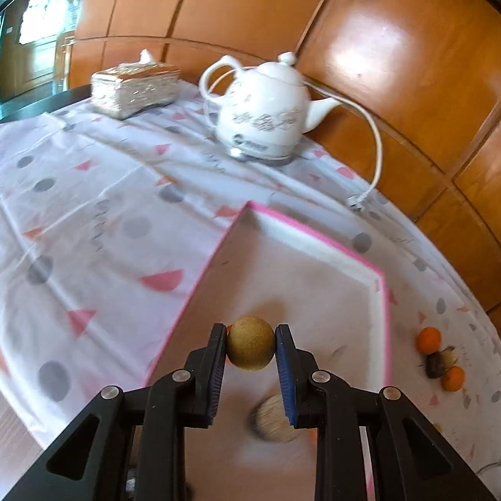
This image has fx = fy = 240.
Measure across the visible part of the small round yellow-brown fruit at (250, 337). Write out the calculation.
Physical size ≈ 2.7 cm
Edge pixels: (250, 315), (250, 370)
Size in pixels = 370 − 315 = 55 px
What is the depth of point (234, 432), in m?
0.142
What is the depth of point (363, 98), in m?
0.327
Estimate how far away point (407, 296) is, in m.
0.312
